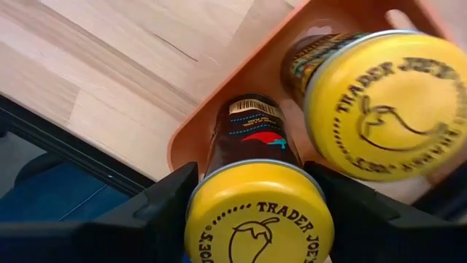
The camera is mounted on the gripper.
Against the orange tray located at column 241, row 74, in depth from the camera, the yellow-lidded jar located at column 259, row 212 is closer.
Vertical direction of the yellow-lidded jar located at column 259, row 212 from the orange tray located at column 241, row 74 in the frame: down
